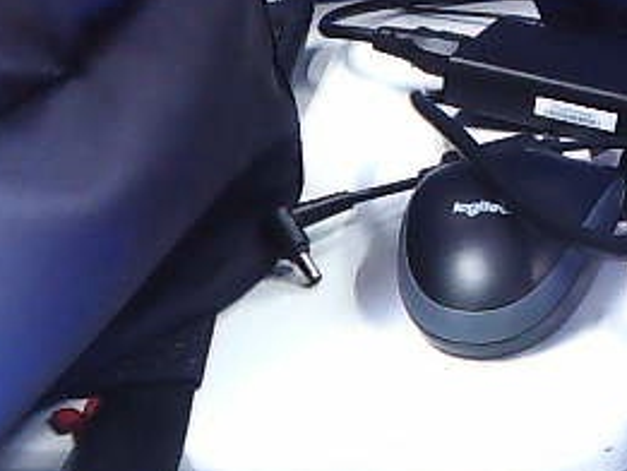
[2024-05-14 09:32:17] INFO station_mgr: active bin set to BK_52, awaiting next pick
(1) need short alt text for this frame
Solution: Logitech mouse and power adapter on white surface
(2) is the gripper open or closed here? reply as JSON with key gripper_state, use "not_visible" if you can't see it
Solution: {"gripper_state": "not_visible"}
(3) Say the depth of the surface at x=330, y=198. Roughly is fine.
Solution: 0.40 m.
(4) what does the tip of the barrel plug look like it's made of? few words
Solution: Shiny metal
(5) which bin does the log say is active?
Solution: BK_52
